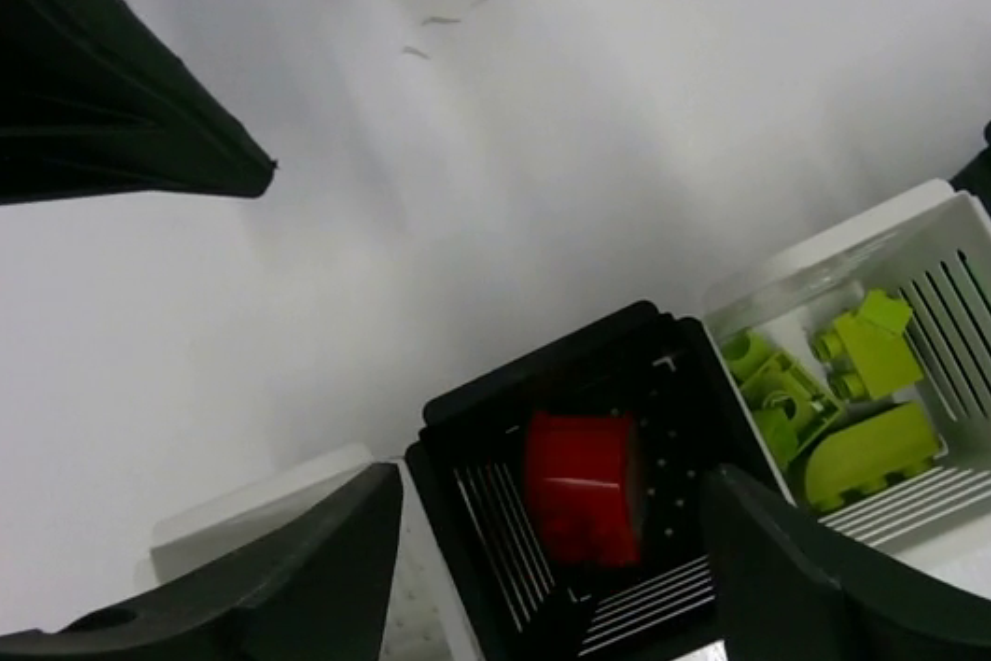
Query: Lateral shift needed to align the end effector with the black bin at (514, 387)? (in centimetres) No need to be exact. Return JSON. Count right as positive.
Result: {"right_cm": -1}
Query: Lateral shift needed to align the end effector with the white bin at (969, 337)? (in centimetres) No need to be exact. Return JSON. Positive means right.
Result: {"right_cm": 12}
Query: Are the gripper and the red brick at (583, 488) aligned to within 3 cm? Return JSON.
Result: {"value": false}
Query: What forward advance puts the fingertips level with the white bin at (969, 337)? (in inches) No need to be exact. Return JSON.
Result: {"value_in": 3}
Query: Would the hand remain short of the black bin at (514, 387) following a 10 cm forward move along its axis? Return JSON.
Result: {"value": false}
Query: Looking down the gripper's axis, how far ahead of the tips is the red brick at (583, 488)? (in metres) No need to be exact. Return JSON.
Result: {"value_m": 0.04}
